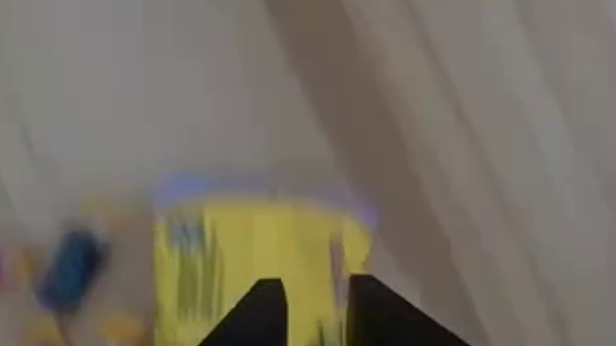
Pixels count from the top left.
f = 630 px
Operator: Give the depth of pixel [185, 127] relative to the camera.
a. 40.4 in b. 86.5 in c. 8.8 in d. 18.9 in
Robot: c
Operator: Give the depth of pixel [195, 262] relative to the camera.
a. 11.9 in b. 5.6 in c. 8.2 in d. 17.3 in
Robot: c
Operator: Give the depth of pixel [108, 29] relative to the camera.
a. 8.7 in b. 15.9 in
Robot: a
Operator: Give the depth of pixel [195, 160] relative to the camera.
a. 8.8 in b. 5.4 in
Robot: a
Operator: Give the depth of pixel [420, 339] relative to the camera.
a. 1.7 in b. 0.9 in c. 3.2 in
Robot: c
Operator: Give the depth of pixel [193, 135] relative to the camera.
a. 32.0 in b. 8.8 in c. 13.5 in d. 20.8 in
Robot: b
